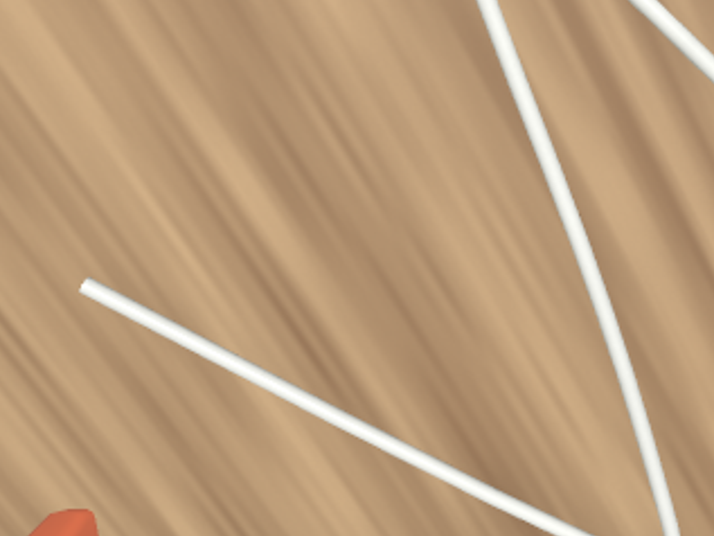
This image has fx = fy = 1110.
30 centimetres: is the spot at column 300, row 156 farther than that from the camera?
nope
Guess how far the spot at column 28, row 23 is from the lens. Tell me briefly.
Close to 19.1 centimetres.
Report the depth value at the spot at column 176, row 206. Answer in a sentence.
The spot at column 176, row 206 sits about 19.8 centimetres away.
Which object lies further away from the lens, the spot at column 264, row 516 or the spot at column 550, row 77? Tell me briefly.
The spot at column 264, row 516, I'd say.
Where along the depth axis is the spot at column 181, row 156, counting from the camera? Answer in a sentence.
I'd say 19.4 centimetres.
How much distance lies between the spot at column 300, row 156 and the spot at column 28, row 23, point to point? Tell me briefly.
Straight line: 4.7 centimetres.
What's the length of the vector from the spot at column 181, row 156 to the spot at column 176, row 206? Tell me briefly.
Estimated: 0.9 centimetres.
